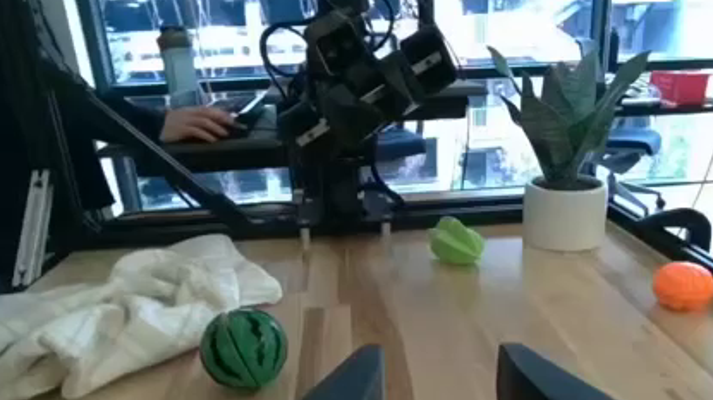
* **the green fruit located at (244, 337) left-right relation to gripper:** left
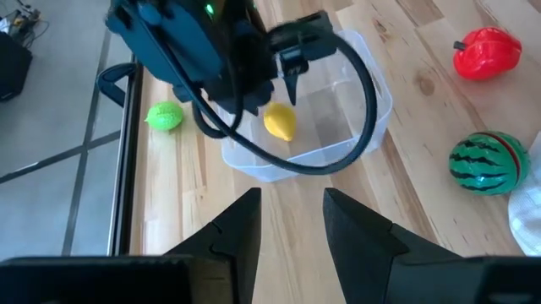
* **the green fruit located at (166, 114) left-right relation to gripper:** left
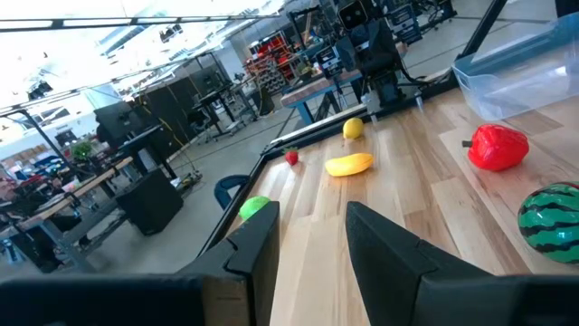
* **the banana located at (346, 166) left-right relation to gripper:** right
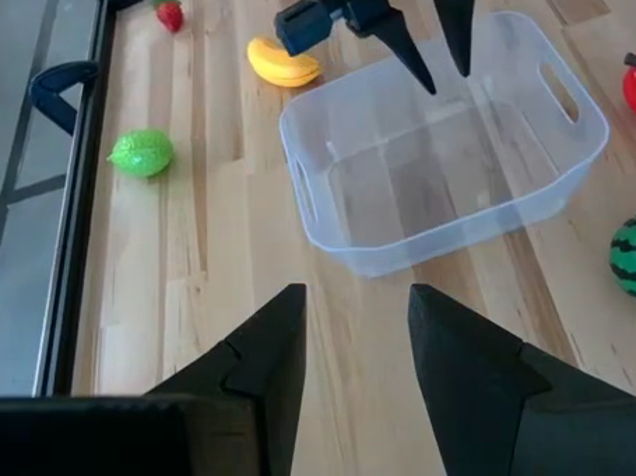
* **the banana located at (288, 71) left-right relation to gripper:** left
